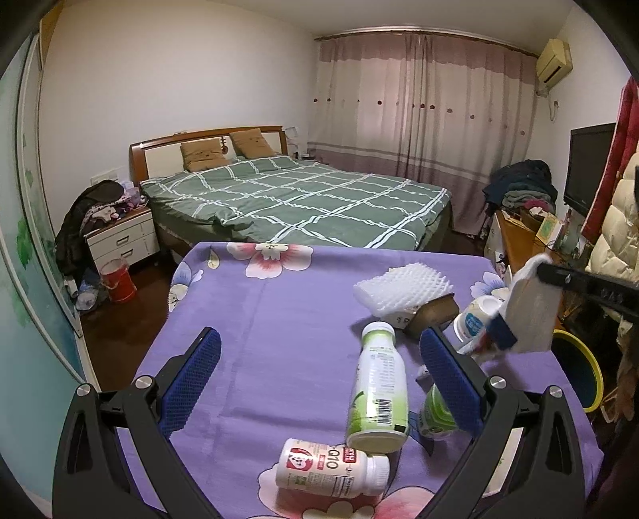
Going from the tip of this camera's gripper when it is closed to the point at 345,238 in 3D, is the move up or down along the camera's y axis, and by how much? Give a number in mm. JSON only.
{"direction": "up", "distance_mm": 130}

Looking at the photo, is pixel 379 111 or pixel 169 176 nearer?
pixel 169 176

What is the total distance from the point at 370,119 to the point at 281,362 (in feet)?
10.58

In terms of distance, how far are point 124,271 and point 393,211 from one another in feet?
5.71

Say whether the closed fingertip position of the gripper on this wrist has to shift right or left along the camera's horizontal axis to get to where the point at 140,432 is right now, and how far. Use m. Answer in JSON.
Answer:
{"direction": "left", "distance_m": 0.047}

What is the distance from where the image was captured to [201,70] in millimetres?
1673

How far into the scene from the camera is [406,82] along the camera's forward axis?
224.9 cm

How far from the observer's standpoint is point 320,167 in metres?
2.49

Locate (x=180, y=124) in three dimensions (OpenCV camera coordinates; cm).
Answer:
(-129.3, -131.3, 178.7)

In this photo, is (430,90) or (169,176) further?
(430,90)

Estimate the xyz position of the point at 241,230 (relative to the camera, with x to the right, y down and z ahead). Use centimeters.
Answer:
(-33.3, -14.5, 105.0)

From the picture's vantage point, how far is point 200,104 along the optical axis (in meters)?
1.86

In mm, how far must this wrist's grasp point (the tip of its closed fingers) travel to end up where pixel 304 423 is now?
143

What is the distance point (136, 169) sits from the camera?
1549mm

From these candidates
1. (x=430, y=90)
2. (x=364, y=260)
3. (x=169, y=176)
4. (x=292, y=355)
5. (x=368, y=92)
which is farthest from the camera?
(x=368, y=92)

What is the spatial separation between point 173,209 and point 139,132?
1014 mm

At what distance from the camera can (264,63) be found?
2.18 meters

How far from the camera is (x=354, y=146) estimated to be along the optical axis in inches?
117.30

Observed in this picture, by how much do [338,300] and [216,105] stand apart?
2.58 m

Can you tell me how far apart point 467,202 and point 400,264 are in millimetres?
2623

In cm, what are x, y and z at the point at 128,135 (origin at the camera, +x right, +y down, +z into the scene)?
(-160.7, -109.3, 141.6)

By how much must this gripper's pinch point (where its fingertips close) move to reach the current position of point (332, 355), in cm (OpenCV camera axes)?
(2.0, 7.8, 15.3)

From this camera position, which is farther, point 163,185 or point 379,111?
point 379,111

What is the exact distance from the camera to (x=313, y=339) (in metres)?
0.30

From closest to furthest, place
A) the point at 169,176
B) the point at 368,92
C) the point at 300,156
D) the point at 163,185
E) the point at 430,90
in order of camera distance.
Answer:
the point at 163,185 → the point at 169,176 → the point at 430,90 → the point at 368,92 → the point at 300,156

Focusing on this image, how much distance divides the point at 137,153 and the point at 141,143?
0.351ft
